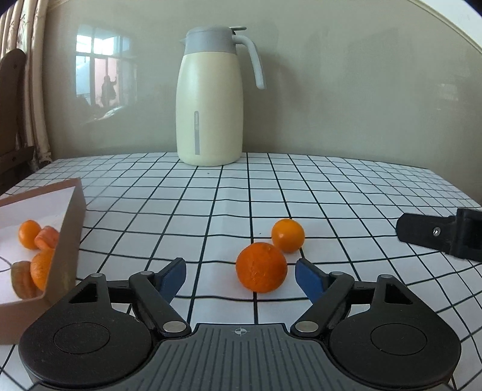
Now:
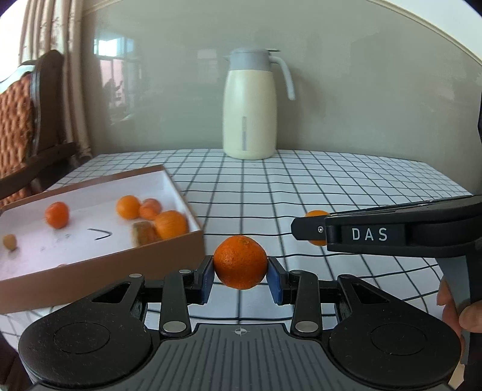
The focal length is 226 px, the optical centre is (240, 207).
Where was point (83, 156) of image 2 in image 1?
[43, 161]
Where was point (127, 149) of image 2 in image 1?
[84, 152]
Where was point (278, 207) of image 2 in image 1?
[212, 242]
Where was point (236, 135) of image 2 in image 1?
[187, 135]
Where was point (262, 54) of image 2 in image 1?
[222, 32]
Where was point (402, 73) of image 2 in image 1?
[404, 63]
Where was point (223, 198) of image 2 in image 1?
[142, 225]
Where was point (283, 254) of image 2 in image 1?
hidden
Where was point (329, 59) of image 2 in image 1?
[315, 43]
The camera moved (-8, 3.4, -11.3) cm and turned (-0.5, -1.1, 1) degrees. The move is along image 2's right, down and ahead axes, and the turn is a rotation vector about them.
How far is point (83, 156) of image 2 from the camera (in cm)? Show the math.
In image 1: (43, 161)
Lens distortion: too large to triangulate
Estimated depth ~ 61.8 cm
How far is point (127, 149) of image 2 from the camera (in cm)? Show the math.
In image 1: (84, 152)
Lens distortion: too large to triangulate
Estimated depth ~ 65.2 cm
